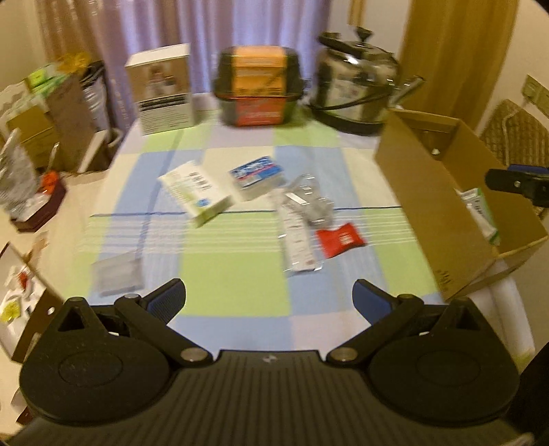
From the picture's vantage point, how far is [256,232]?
0.386m

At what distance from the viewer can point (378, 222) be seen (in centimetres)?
40.6

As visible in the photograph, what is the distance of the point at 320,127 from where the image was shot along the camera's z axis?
0.575m

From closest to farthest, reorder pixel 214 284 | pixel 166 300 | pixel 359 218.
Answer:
pixel 166 300 → pixel 214 284 → pixel 359 218

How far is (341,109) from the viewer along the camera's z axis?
1.736 feet

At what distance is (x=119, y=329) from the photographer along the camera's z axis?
0.256ft

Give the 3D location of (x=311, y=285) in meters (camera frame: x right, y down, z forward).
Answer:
(0.056, 0.089, 0.334)

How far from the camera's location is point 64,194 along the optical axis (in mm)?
773

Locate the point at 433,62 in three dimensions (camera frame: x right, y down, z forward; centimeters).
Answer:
(53.9, -51.3, 59.5)

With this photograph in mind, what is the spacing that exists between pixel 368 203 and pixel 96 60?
169.8 centimetres

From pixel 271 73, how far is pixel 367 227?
0.344 meters

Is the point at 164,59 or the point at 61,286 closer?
the point at 164,59

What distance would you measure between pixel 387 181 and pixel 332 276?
246mm

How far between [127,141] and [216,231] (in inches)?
14.06

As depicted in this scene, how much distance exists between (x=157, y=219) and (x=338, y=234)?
288 millimetres

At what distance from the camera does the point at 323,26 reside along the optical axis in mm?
1150

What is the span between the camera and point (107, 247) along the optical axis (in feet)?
1.155

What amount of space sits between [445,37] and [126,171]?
3.230ft

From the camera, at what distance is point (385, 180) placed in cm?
47.3

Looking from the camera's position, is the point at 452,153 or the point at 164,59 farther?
the point at 452,153

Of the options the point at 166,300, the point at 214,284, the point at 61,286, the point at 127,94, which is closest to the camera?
the point at 166,300

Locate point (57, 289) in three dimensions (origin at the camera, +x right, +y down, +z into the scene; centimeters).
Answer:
(-63.4, 21.0, 54.7)

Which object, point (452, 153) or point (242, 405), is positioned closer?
point (242, 405)
